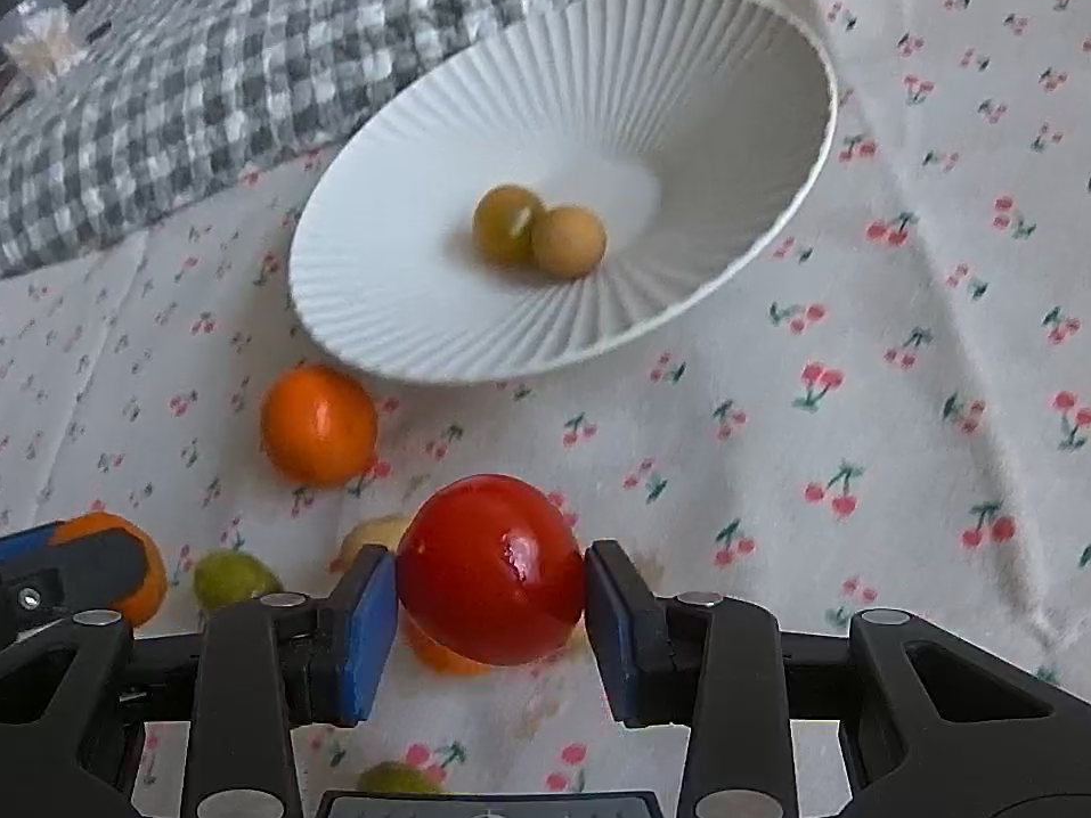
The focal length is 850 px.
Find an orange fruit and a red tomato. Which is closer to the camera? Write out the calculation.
Orange fruit: pixel (316, 411), depth ≈ 27.9 cm
Red tomato: pixel (487, 559), depth ≈ 13.2 cm
Depths: 13.2 < 27.9
Closer: red tomato
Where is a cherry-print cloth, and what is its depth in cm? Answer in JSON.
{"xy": [1057, 375], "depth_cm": 20.2}
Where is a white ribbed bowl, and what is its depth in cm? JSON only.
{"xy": [676, 113], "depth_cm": 32.5}
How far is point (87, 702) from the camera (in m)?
0.069
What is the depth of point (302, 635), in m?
0.098
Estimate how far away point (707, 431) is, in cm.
24.5
